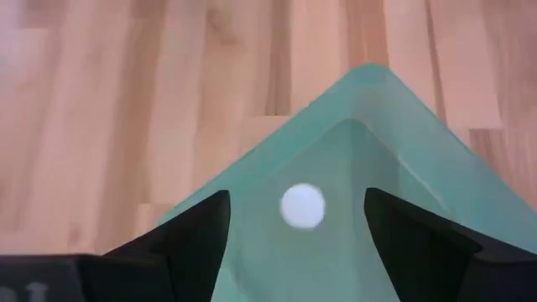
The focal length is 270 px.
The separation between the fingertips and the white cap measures 125 mm.
